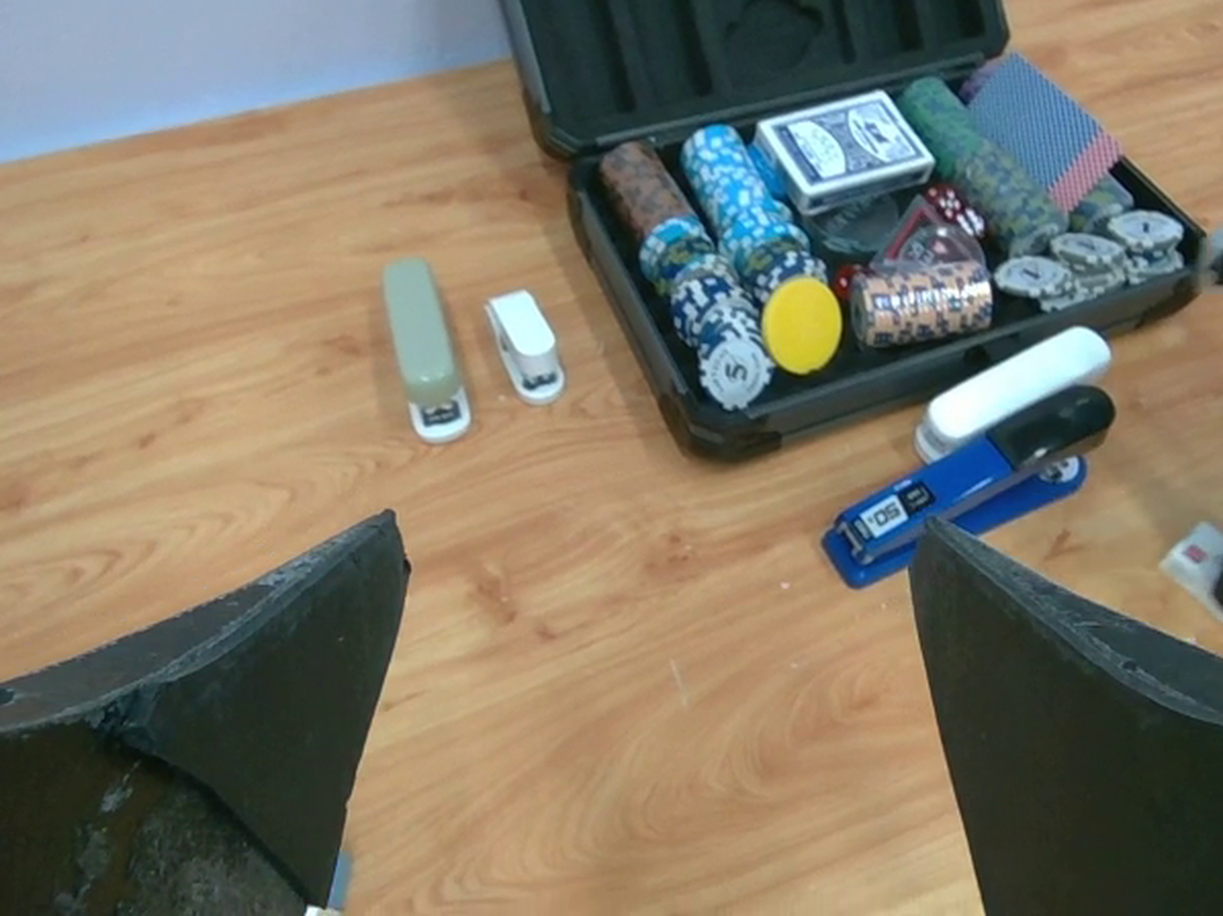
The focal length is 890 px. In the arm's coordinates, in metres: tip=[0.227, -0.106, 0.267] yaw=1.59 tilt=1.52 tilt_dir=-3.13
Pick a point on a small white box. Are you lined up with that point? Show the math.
Small white box: pixel (845, 150)
Spot straight below the gripper: (648, 848)
Gap right in the picture ~ 0.113 m
Gap up in the picture ~ 0.378 m
Picture right, in the arm's axes = (cos(yaw), sin(yaw)) = (cos(1.59), sin(1.59)) = (-0.019, 1.000)
Picture up, in the arm's axes = (-sin(yaw), cos(yaw)) = (-1.000, -0.019)
Move = gap right * picture right + gap up * picture up = 0.113 * (-0.019, 1.000) + 0.378 * (-1.000, -0.019) = (-0.380, 0.106) m
New position = tip + move = (0.227, -0.106) + (-0.380, 0.106) = (-0.153, 0.000) m
Distance to move = sqrt((-0.380)**2 + 0.106**2) = 0.395 m
Lined up (within 0.02 m)? 0.395 >= 0.02, so no
